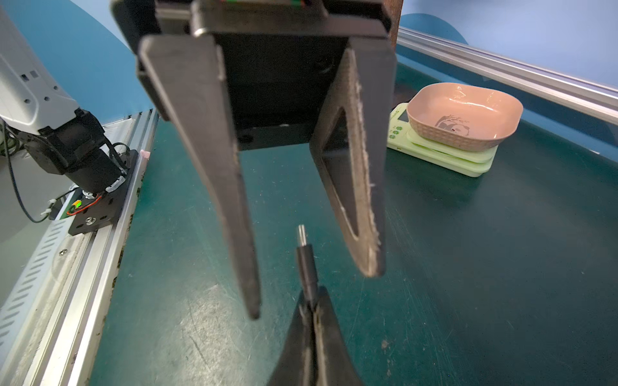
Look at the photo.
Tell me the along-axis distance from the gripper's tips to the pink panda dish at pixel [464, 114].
13.0 in.

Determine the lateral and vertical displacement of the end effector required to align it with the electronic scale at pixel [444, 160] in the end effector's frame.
Right 8.2 in, down 1.4 in.

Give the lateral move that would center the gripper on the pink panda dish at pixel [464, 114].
Right 10.7 in.

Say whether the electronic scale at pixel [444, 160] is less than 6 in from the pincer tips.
No.

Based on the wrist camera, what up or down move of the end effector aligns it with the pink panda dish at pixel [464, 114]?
Up 0.6 in.

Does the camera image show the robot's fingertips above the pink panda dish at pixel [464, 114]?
No.

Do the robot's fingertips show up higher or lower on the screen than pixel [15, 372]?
Higher.

